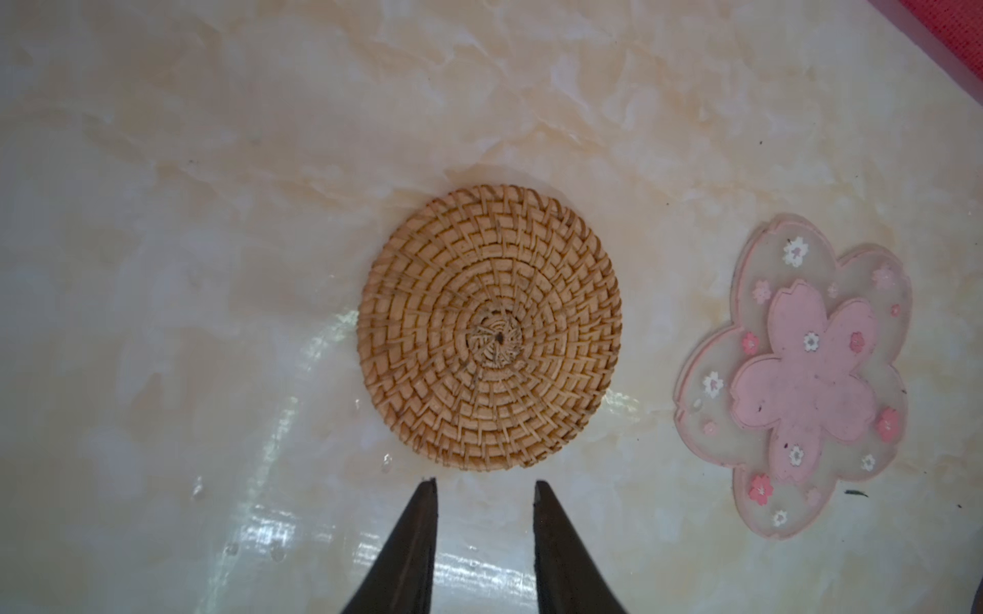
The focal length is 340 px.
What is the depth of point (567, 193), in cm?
14.4
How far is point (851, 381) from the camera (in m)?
0.188
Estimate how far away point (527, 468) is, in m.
0.150
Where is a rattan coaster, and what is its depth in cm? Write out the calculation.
Position in the image: (489, 326)
Edge pixels: (489, 185), (489, 469)
Span in the image = 469 − 185 = 284 px
Real span ≈ 10.6 cm
Depth = focal length × real span / span in the image = 340 × 10.6 / 284 = 12.7 cm
